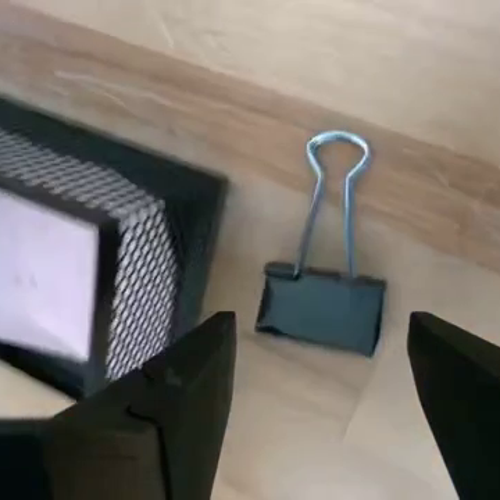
<question>Relative to the TCP, is the organizer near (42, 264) off to the right?</question>
<answer>nope</answer>
<question>With 0.8 inches more along my pointing direction, would I still be short of the black binder clip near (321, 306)?</question>
<answer>nope</answer>
